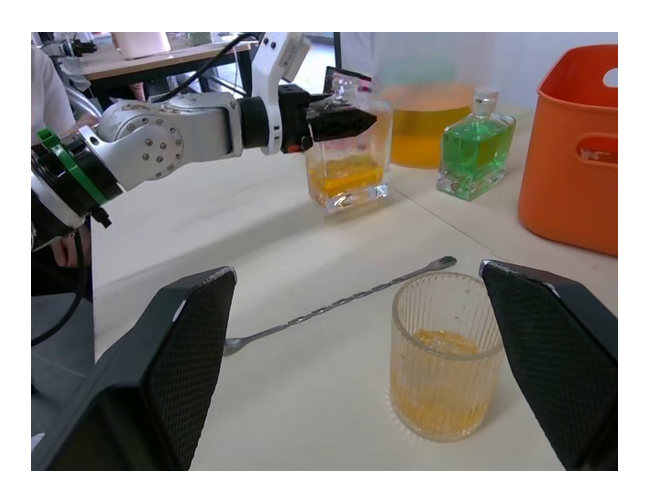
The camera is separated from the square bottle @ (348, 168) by 42.7 centimeters.
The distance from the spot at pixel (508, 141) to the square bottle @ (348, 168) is 22.9 centimeters.
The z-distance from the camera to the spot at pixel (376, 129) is 41.7 centimeters.
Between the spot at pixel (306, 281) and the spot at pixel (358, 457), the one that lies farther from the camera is the spot at pixel (306, 281).
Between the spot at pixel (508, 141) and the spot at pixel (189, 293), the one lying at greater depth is the spot at pixel (508, 141).
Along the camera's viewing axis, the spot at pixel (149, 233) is 46.3 centimeters out.
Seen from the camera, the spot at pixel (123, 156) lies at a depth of 29.2 centimeters.
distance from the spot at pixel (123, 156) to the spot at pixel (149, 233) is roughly 19.0 centimeters
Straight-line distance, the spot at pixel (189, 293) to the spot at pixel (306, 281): 30.4 centimeters.
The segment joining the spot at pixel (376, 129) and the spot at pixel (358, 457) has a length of 33.2 centimeters.
